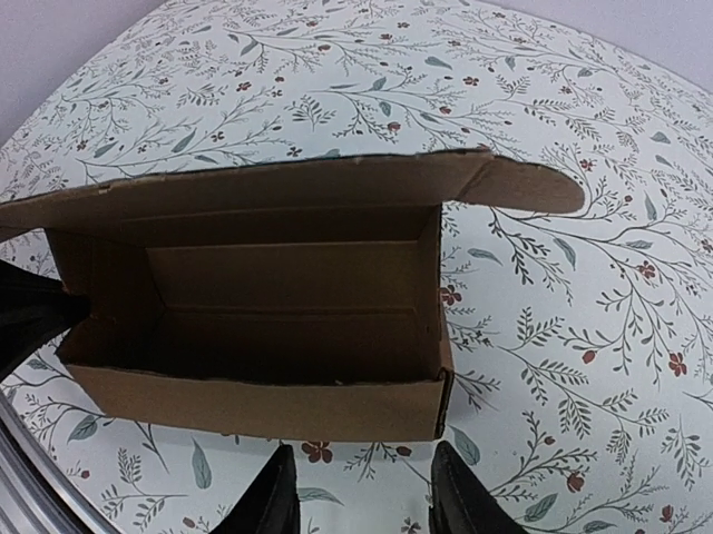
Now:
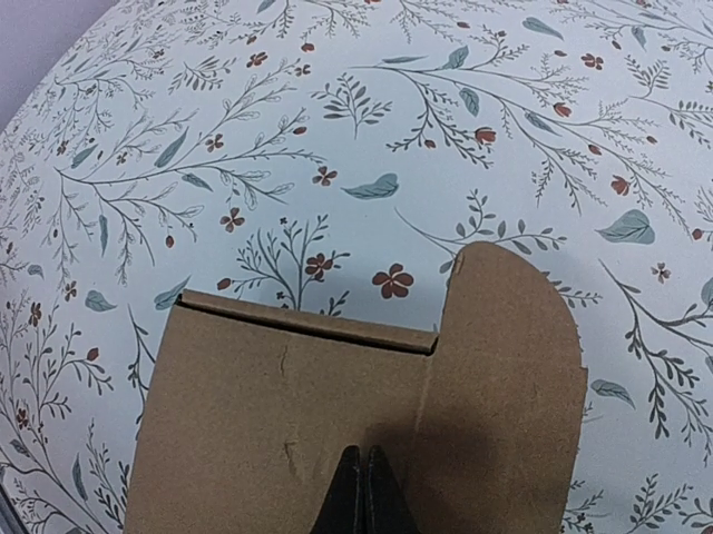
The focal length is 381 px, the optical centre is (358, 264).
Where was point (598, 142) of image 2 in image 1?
[468, 126]
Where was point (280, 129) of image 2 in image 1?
[263, 128]
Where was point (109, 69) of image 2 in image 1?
[119, 90]
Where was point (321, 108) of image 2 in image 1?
[290, 115]
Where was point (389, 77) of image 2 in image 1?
[334, 96]
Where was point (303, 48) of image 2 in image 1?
[276, 79]
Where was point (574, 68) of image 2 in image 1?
[456, 86]
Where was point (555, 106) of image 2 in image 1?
[441, 108]
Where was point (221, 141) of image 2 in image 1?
[222, 136]
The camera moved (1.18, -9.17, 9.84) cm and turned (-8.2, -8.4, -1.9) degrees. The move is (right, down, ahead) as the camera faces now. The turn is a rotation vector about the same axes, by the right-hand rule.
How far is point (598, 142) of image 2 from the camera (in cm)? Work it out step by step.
Match in image 1: (468, 126)
Lens distortion: too large to triangulate
Depth by eye ≈ 17.3 cm
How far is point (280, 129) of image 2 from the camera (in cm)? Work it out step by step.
Match in image 1: (263, 128)
Lens distortion: too large to triangulate
Depth by eye ≈ 21.3 cm
